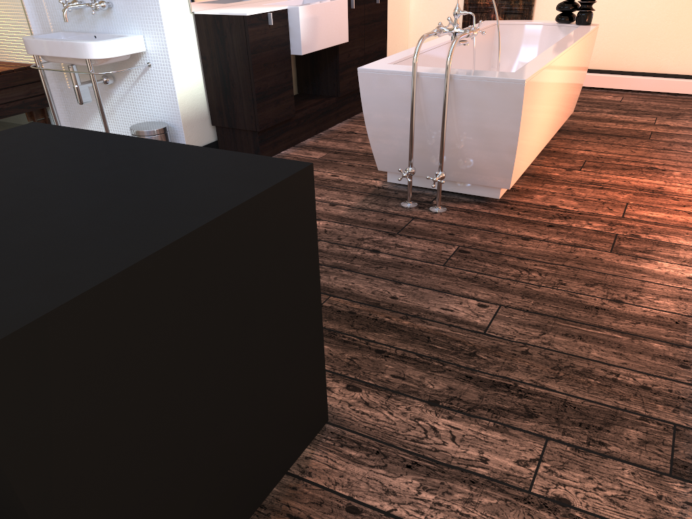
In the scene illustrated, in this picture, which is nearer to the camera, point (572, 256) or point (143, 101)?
point (572, 256)

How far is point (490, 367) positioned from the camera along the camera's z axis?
191cm

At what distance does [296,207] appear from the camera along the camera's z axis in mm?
1246

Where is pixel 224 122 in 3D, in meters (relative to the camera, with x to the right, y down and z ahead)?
(-0.75, -1.00, 3.72)

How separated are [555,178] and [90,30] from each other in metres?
2.84

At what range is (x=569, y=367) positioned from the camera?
74.8 inches

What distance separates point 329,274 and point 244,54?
1.67 metres

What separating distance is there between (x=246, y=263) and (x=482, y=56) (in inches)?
145

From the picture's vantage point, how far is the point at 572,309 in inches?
86.3

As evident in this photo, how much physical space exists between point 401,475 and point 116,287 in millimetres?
970

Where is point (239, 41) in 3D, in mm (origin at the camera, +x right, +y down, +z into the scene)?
(-603, -1371, 3393)

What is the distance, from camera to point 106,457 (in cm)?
93

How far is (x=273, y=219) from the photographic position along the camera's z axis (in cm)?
118

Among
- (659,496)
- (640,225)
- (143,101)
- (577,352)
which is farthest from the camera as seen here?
(143,101)

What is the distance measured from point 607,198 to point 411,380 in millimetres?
1862

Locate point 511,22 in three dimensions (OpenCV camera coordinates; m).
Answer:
(1.20, -1.90, 4.36)

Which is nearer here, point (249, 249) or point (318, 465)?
point (249, 249)

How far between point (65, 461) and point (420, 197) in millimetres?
2559

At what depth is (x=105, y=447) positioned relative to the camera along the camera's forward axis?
3.04 feet

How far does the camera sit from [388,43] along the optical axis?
579cm

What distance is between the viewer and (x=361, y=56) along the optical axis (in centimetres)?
457

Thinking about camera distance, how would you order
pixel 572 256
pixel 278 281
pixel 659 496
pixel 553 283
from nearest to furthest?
pixel 278 281, pixel 659 496, pixel 553 283, pixel 572 256

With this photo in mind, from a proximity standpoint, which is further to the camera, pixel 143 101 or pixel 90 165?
pixel 143 101
